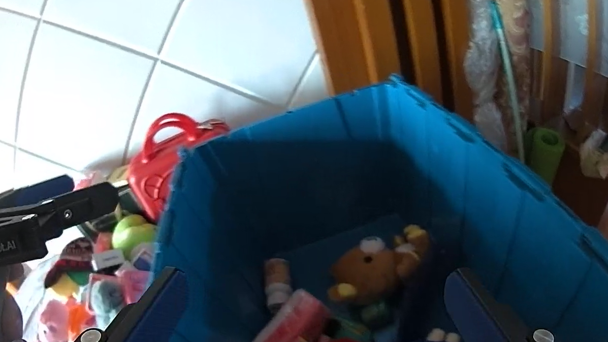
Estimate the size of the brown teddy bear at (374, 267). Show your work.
True size ≈ 18.5 cm
Opposite edges: (332, 300), (424, 230)
Size in pixels = √((424 − 332)² + (300 − 230)²) = 116 px
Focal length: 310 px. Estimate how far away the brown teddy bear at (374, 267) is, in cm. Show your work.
Depth = focal length × true size / size in pixels = 310 × 18.5 / 116 = 49.4 cm
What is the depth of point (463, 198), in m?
0.387
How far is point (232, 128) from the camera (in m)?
0.936
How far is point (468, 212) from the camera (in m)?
0.384
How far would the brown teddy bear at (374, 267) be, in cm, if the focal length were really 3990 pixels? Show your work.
Depth = focal length × true size / size in pixels = 3990 × 18.5 / 116 = 636.3 cm
